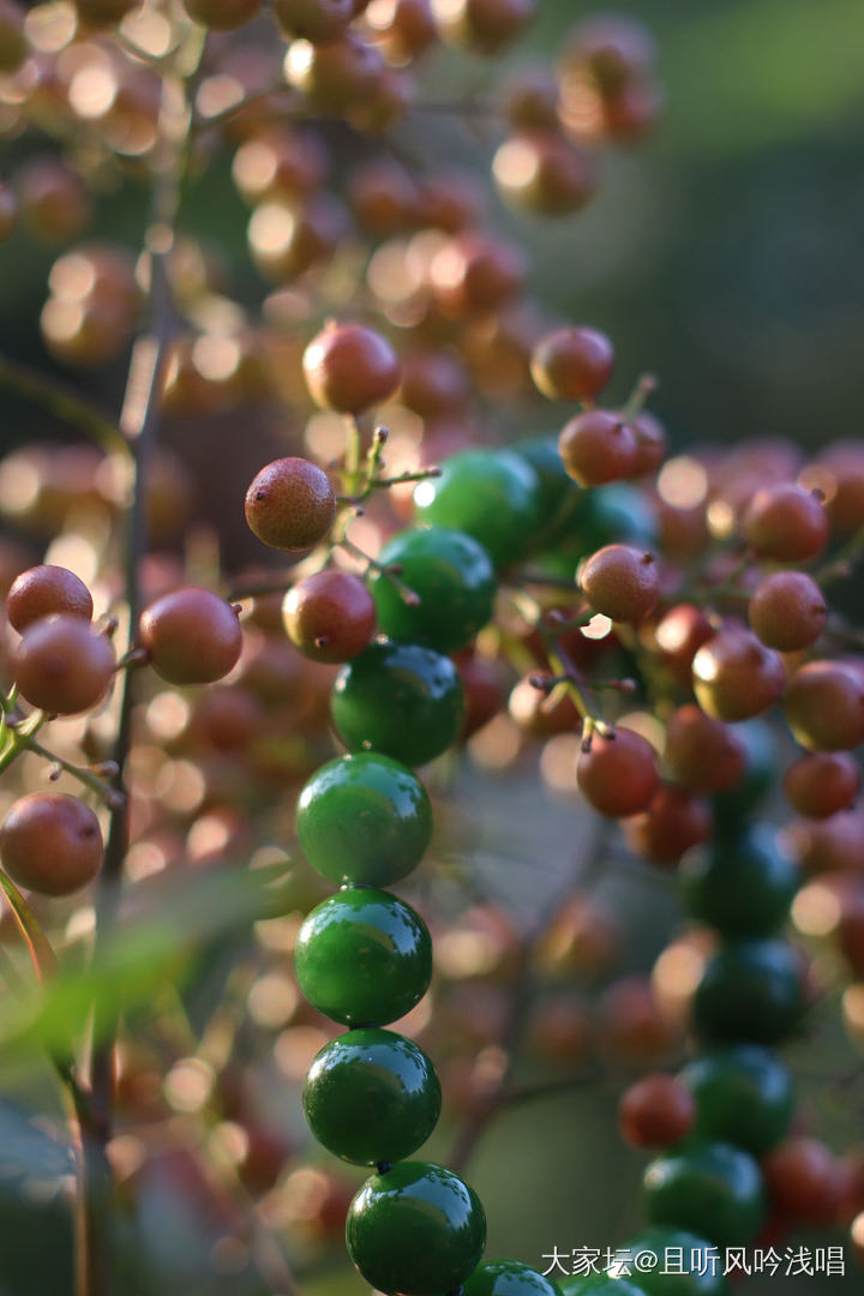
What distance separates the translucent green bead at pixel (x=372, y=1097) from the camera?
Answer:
141 mm
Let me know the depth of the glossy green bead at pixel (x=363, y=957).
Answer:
144 mm
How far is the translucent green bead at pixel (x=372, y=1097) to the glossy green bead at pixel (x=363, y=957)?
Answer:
10 mm
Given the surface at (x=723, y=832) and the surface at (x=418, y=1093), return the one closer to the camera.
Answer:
the surface at (x=418, y=1093)
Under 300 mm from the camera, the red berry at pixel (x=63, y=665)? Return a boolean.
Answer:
true
